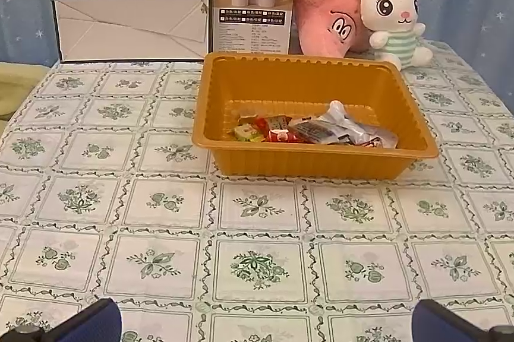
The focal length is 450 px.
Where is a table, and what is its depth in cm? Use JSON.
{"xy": [255, 236], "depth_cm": 44.3}
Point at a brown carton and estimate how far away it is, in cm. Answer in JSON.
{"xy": [254, 2], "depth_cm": 67.9}
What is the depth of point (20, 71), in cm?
107.4
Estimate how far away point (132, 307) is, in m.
0.37
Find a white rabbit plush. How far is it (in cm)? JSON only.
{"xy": [392, 13], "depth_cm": 67.2}
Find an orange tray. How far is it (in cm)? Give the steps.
Position in the image: (309, 162)
Endpoints: (195, 112), (425, 121)
Size in the image = sqrt((425 - 195)^2 + (121 - 112)^2) = 230 px
Actual size ≈ 27.1 cm
Distance from the camera = focal length * actual size / size in the image = 450 * 27.1 / 230 = 53.0 cm
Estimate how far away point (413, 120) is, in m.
0.51
